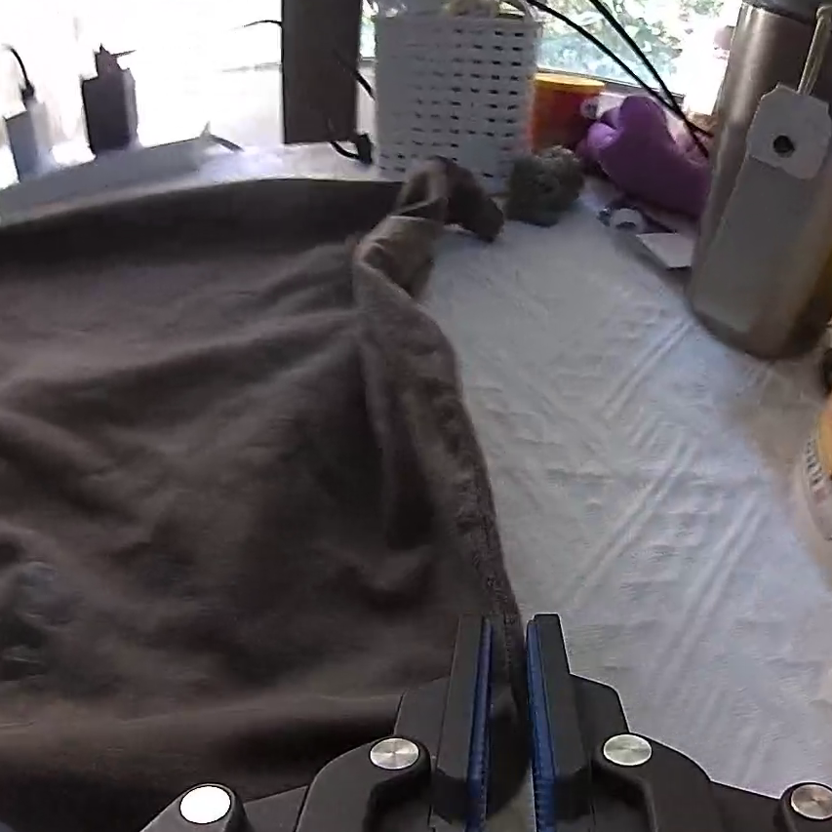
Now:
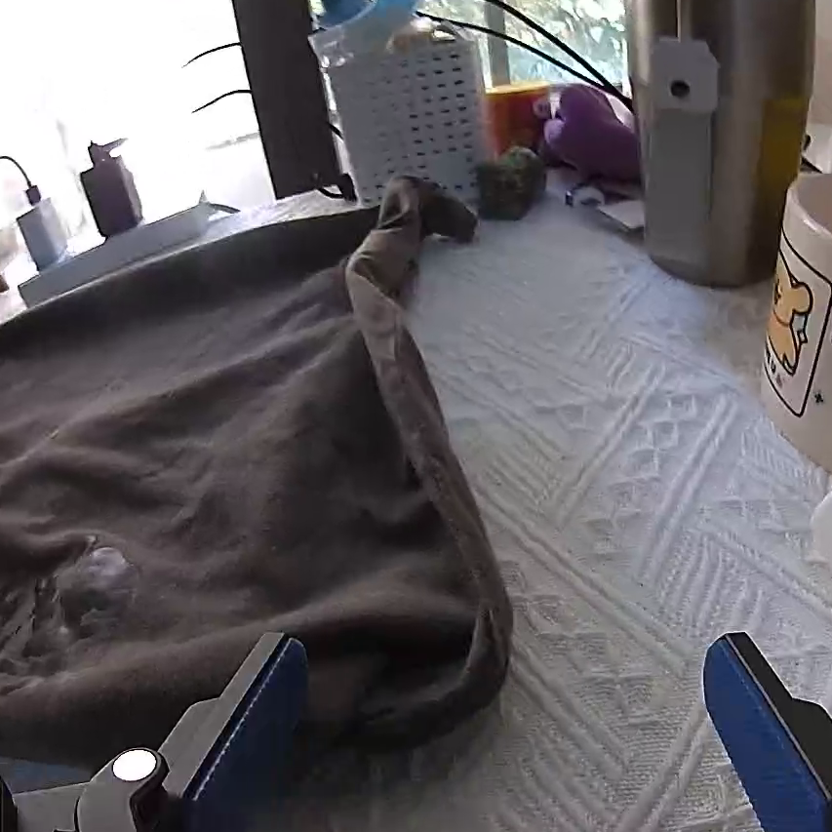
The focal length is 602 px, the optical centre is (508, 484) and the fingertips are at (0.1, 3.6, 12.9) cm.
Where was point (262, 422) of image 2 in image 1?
[238, 433]
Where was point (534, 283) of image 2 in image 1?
[558, 309]
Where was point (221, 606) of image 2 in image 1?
[174, 673]
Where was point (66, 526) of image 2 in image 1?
out of view
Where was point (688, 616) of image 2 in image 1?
[692, 750]
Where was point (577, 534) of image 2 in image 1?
[583, 639]
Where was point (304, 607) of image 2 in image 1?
[274, 690]
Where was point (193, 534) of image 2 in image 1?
[145, 565]
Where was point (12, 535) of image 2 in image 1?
out of view
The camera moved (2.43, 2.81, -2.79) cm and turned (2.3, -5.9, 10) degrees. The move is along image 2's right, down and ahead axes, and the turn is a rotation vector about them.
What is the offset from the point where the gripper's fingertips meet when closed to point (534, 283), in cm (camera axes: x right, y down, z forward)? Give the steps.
Match in image 1: (558, 309)
Lens distortion: small
With the camera's turn undone = (558, 309) rotated by (-2.3, 5.9, -10) degrees = (591, 322)
Disparity in x = 591 - 534 = 57 px
Pixels from centre = 591 - 508 = 83 px
Depth = (focal length · move right - pixels from centre · move ahead) / disparity = (602 · 2.43 - 83 · (-2.79)) / 57 = (1462.86 - (-231.57)) / 57 = 1694.43 / 57 = 29.7 cm
Right of the camera ≈ 1.3 cm
Down from the camera ≈ -10.3 cm
From the fingertips = (right, down, depth) - fingertips = (1.3, -10.3, 29.7) - (0.1, 3.6, 12.9) = (1.2, -13.9, 16.8) cm
Would the fingertips close on that exact spot? no
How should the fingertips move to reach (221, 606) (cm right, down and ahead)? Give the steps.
Match in image 1: (174, 673)
Lens distortion: too large to triangulate
Estimated depth ≈ 16.2 cm
Right of the camera ≈ -8.5 cm
Down from the camera ≈ 3.6 cm
From the fingertips = (right, down, depth) - fingertips = (-8.5, 3.6, 16.2) - (0.1, 3.6, 12.9) = (-8.6, 0.0, 3.3) cm
Would the fingertips close on that exact spot? no
